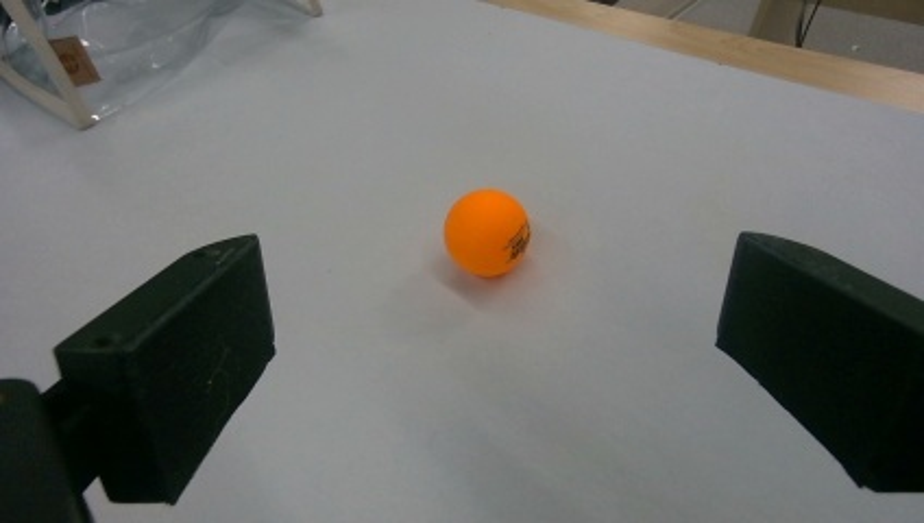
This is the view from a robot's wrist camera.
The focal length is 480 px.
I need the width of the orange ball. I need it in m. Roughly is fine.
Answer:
About 0.04 m.
